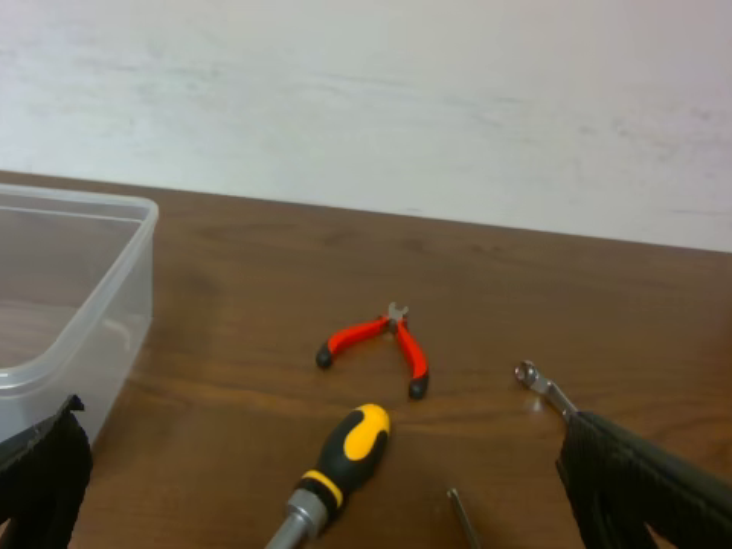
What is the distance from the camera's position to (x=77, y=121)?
542 mm

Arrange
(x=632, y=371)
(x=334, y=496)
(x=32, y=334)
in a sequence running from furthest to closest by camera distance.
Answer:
1. (x=632, y=371)
2. (x=32, y=334)
3. (x=334, y=496)

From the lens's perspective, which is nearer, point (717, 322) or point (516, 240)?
point (717, 322)

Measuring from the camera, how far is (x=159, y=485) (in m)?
0.263

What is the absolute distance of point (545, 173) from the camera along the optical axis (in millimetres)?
611

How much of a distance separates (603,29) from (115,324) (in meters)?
0.544

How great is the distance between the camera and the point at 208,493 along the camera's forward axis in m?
0.264

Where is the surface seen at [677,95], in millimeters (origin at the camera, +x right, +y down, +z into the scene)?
(338, -196, 568)

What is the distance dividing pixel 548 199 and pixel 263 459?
48.6 centimetres

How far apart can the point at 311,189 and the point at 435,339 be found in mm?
277

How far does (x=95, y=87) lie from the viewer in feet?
1.714

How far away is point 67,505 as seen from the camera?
86 millimetres

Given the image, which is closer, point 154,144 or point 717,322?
point 717,322

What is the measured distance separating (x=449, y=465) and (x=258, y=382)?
138 mm

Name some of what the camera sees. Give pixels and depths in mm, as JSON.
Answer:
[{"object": "yellow-and-black screwdriver", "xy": [328, 481], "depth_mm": 259}, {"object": "silver wrench", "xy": [545, 388], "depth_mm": 380}]

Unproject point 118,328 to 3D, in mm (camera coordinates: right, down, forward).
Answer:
(-148, 32, 282)

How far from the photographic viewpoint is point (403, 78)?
1.783ft

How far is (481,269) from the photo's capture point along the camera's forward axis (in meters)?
0.536
